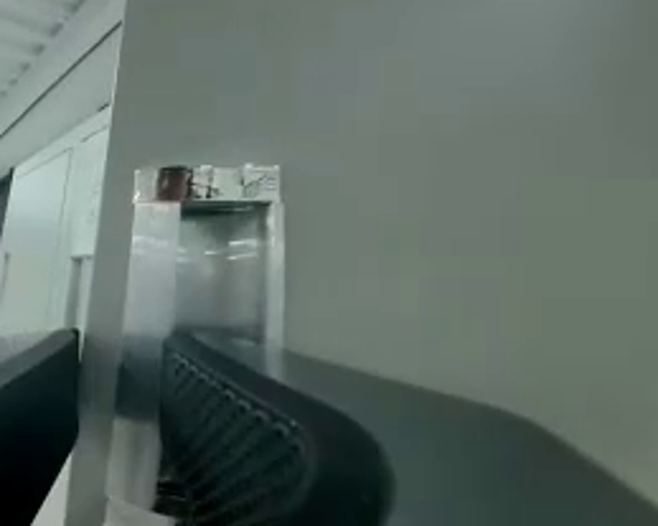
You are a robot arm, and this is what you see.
### Distance from camera to the spot at pixel (130, 301): does it exceed 5 cm? Answer yes or no.
Yes.

### Which one is more in the foreground, the spot at pixel (26, 13) or the spot at pixel (372, 130)?
The spot at pixel (372, 130).

### is the door located at (463, 196) further away than 21 cm from cam
Answer yes or no.
No.

### camera to the spot at pixel (90, 364) distance pls
Report lengths in centimeters.
10.1 cm.

### Estimate the camera's range to the spot at pixel (47, 232). Report lengths in centimeters.
42.4 cm.

### Distance between the spot at pixel (26, 13) and the door located at (463, 196) please
Report lengths in centimeters.
205.1 cm.

